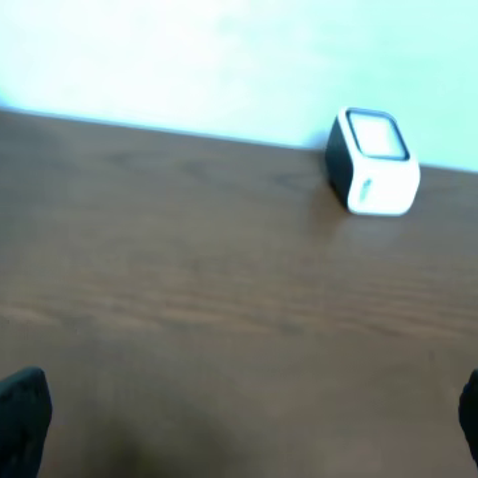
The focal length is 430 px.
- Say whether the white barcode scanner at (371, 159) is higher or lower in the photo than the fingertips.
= higher
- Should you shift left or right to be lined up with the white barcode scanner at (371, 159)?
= right
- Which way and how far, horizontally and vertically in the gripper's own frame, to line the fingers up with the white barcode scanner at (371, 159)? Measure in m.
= right: 0.131, down: 0.060
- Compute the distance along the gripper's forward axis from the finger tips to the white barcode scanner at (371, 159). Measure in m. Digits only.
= 0.402
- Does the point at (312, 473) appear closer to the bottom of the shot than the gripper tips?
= yes
